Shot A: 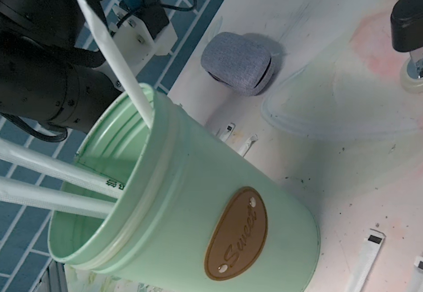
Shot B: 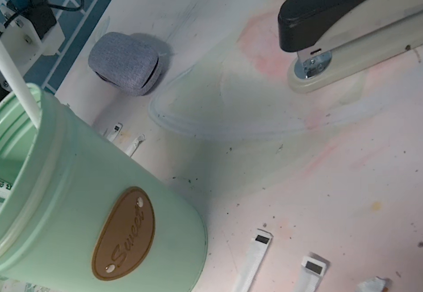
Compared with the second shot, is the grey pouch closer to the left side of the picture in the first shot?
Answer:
no
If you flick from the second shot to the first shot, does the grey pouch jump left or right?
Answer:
right
